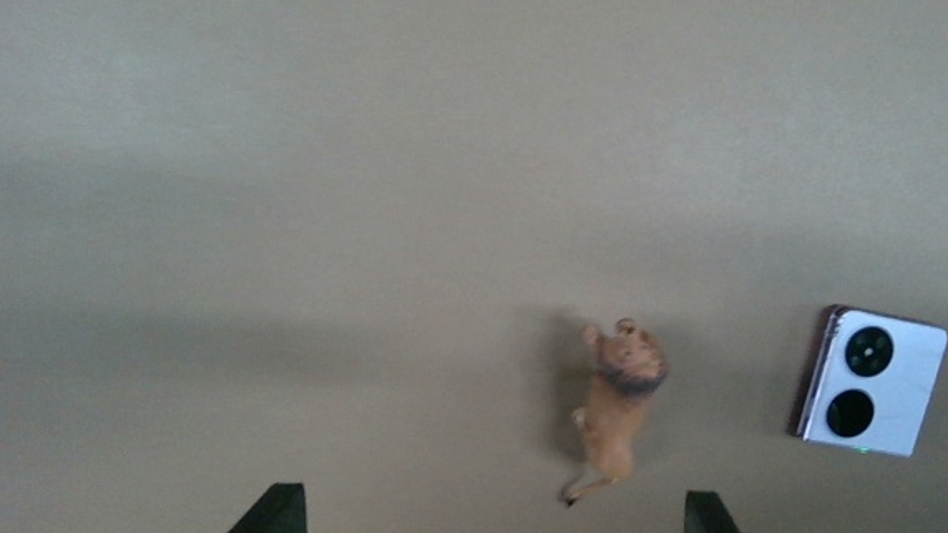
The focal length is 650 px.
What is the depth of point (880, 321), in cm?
37.9
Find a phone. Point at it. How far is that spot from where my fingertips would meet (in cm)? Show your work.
Where the fingertips would meet: pixel (496, 527), depth ≈ 16.4 cm
Phone: pixel (870, 382), depth ≈ 38.6 cm
Forward = object depth − fingertip depth = 38.6 − 16.4 = 22.2 cm
Right of the fingertips ≈ 21.2 cm
Down from the fingertips ≈ -0.3 cm
Straight-line distance = √(forward² + right² + down²) = √(22.2² + 21.2² + (-0.3)²) = 30.7 cm
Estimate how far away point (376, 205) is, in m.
0.348
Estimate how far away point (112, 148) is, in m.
0.328
